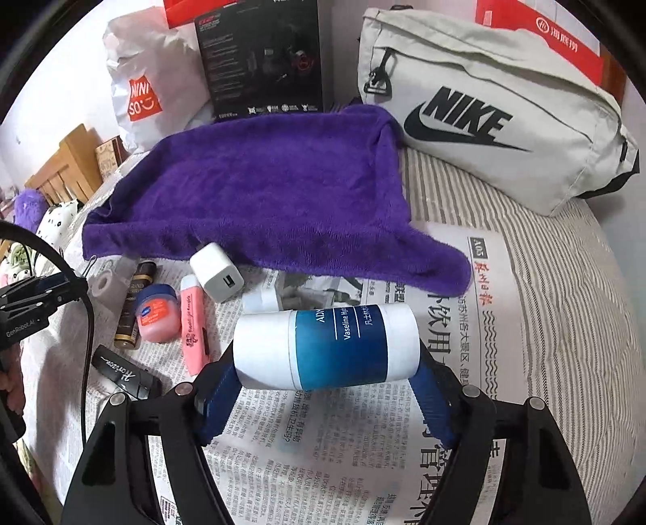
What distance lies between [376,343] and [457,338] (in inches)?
3.05

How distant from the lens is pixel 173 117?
12.29 inches

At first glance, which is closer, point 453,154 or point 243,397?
point 243,397

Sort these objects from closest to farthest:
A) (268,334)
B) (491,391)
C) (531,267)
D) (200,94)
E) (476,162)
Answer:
(268,334), (491,391), (531,267), (476,162), (200,94)

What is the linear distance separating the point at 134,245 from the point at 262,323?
17.8 centimetres

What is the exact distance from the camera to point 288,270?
17.3 cm

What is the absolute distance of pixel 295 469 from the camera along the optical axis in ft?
0.320

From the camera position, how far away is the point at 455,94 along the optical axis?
0.591ft

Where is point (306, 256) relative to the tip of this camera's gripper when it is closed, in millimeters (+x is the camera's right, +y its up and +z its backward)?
(-15, 48, -29)

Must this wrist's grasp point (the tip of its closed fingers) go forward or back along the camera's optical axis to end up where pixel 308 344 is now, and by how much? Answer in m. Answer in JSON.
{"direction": "back", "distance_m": 0.040}

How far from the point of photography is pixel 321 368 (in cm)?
8.8

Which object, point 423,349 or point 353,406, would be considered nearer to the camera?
point 423,349

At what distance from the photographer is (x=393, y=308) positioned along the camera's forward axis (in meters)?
0.099

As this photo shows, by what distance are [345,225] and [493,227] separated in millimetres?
151

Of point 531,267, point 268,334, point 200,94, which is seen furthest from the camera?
point 200,94

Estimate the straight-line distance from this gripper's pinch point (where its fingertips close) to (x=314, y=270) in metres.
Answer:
0.055

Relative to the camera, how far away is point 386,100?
0.235 m

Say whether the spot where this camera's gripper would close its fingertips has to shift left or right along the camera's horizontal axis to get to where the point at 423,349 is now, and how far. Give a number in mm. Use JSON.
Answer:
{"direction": "right", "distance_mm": 39}

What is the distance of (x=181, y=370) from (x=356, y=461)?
11.9cm

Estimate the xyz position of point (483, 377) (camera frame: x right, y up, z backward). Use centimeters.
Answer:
(9.2, -6.1, -11.8)

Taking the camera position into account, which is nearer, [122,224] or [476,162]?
[122,224]

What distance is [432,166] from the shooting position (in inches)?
9.75

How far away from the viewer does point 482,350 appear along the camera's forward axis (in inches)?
5.04

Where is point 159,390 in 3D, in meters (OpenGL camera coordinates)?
(-0.107, -0.073, -0.119)

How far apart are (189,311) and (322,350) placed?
107 mm

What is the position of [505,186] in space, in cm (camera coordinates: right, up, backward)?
(19.6, 9.8, -21.1)

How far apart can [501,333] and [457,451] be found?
4.59 inches
